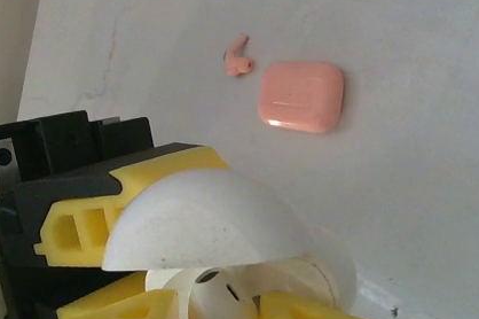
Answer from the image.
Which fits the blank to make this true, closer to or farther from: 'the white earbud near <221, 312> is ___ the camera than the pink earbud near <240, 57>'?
closer to
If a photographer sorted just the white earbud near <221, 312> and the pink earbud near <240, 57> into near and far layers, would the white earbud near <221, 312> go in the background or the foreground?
the foreground
